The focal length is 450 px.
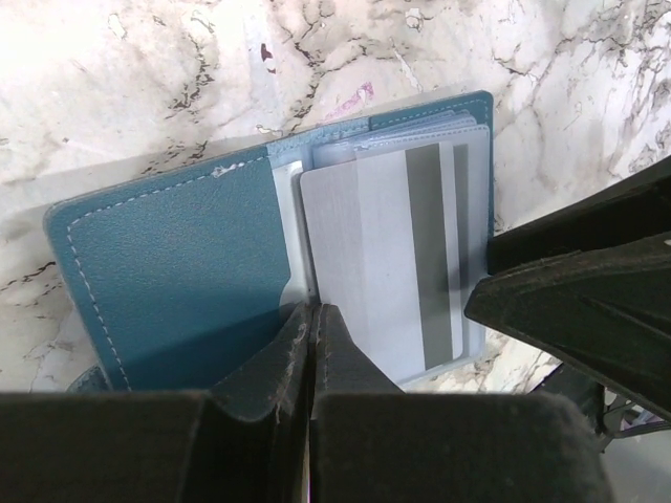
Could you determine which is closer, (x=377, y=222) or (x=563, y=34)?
(x=377, y=222)

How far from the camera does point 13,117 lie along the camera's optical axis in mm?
99

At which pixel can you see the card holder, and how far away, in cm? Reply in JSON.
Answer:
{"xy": [174, 263], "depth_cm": 11.8}

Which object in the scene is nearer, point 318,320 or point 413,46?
point 318,320

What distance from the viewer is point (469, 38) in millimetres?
179

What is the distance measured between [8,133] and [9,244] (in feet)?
0.08

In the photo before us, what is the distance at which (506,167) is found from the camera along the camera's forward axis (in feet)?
0.70

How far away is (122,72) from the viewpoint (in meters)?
0.11

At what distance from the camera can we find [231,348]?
0.13 metres

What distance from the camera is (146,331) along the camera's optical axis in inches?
4.69

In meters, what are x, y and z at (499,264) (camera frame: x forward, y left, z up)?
(0.173, -0.063, -0.005)

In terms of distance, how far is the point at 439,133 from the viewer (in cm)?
15.1

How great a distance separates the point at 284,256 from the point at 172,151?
4.2 cm

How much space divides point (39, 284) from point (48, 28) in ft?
0.19

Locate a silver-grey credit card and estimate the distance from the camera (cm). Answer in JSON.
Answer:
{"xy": [384, 263], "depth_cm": 15.4}

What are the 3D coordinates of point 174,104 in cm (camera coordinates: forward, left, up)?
(11.8, 4.2, 3.8)

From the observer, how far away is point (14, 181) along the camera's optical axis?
101 millimetres

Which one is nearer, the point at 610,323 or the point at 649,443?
the point at 610,323

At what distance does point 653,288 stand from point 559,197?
13.7cm
